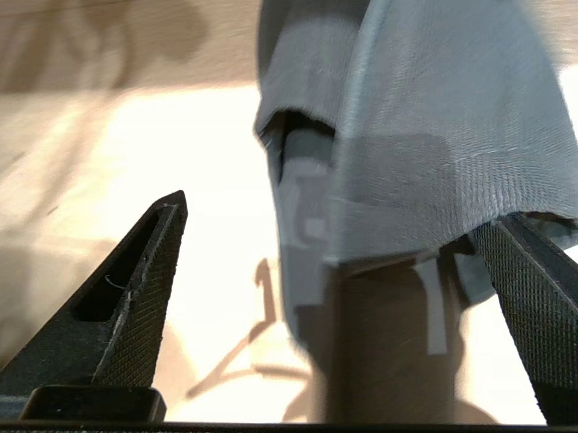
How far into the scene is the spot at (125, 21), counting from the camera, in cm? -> 30.8
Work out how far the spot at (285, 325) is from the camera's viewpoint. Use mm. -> 260
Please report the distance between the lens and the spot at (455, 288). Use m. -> 0.217
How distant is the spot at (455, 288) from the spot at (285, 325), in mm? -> 110
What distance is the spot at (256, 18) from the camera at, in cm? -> 26.9
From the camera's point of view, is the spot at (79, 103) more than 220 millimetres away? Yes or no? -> Yes
